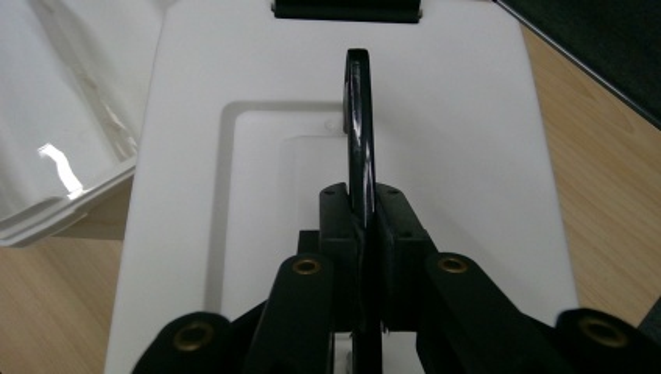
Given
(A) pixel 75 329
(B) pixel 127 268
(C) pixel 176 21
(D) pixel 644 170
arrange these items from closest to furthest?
(B) pixel 127 268 < (C) pixel 176 21 < (A) pixel 75 329 < (D) pixel 644 170

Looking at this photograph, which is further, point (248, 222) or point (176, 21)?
point (176, 21)

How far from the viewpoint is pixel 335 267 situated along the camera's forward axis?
7.6 centimetres

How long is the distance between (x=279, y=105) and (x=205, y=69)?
3.9 centimetres

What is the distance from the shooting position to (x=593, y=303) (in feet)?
1.000

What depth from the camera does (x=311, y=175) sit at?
0.476 feet

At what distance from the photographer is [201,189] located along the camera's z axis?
0.137 m

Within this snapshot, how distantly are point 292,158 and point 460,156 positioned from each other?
0.251 feet

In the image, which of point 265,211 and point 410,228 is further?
point 265,211

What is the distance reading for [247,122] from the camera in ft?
0.503

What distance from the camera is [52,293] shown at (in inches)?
12.07

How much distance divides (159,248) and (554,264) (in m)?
0.154

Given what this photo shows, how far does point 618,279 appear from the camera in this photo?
1.012ft

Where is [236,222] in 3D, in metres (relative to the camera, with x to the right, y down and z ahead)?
(-0.038, 0.014, 0.136)

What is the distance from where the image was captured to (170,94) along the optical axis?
0.151 meters

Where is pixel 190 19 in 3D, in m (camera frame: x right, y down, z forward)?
(-0.067, -0.081, 0.163)

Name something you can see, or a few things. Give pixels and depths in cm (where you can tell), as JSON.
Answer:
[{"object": "handle", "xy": [359, 117], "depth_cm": 9.2}, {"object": "box", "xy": [53, 133]}, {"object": "lid", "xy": [476, 123], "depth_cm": 16.2}]
